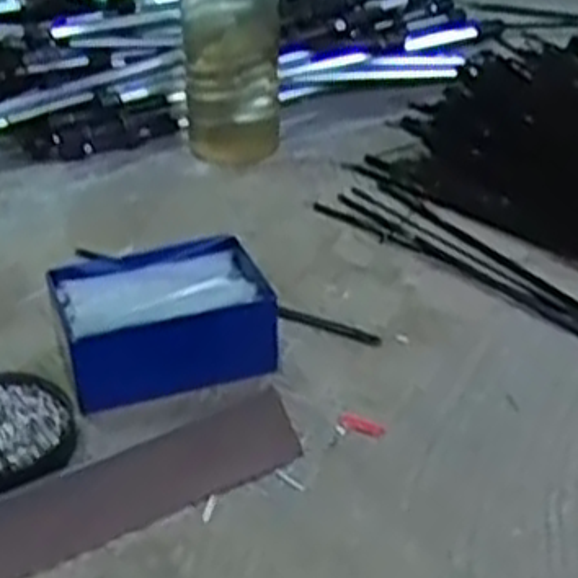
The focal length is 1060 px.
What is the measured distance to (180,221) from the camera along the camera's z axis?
731 millimetres

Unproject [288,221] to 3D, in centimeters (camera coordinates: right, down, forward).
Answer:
(-0.1, -4.7, 74.2)

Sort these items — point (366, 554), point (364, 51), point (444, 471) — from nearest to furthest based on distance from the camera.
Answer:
point (366, 554) → point (444, 471) → point (364, 51)

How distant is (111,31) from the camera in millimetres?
869

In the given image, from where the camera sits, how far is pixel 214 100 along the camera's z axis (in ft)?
2.679

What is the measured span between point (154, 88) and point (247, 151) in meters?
0.102

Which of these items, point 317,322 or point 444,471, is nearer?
point 444,471

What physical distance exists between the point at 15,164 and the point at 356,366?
385mm

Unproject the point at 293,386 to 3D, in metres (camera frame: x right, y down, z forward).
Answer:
(0.002, 0.051, 0.554)

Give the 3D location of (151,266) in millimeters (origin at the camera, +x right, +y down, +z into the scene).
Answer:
(-77, -12, 591)

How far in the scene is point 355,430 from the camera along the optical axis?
0.524 metres

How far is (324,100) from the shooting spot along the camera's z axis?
0.928 m

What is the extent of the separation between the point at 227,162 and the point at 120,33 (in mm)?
164

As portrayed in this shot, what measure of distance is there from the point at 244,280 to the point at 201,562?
0.181 m

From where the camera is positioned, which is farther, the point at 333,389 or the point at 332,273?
the point at 332,273

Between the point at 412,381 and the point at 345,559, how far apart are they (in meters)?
0.134

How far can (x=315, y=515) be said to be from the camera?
0.467 metres

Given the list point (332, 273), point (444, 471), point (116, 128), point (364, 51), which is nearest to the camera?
point (444, 471)

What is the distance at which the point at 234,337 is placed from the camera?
0.547 meters

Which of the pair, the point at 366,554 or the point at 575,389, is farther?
the point at 575,389

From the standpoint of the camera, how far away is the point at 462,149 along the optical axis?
0.773 meters

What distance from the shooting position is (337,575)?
1.445 feet

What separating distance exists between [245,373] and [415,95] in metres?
0.385
